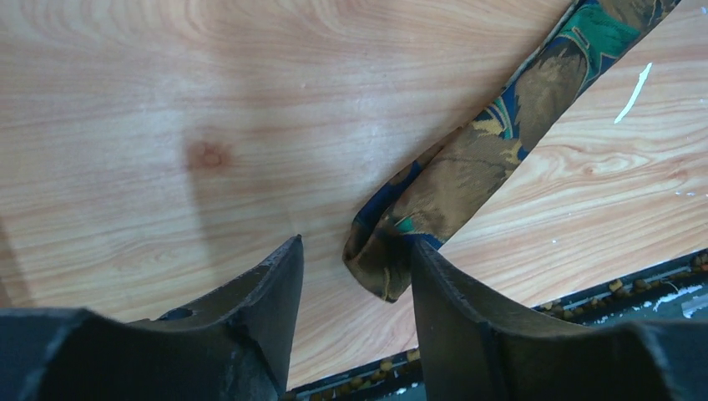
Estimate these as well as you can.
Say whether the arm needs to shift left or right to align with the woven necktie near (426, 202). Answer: right
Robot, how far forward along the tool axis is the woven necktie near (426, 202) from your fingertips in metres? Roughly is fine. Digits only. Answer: 0.01
